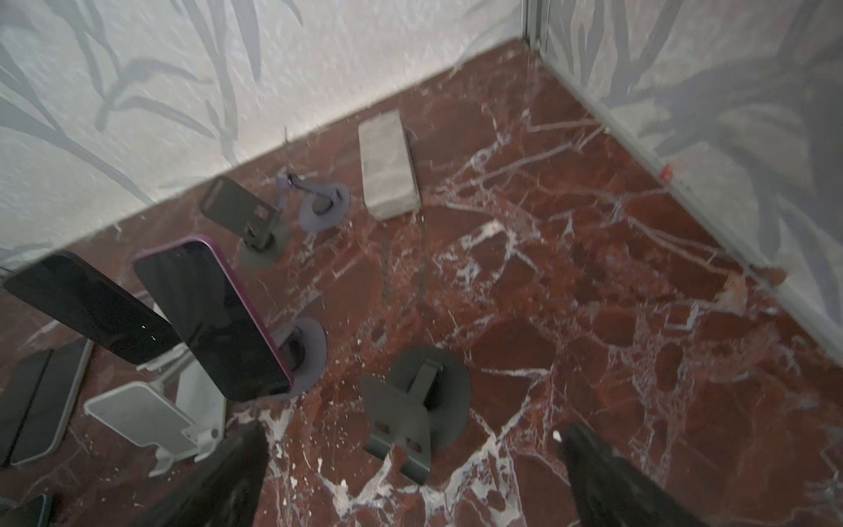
Which answer, left or right, is the mistaken side of the gripper where the black phone at pixel x=87, y=311 sits in the camera view? Right
If the two objects switched spots, which would shift left in the camera's view, the black phone at pixel x=87, y=311 or the purple-cased phone at pixel x=214, y=315? The purple-cased phone
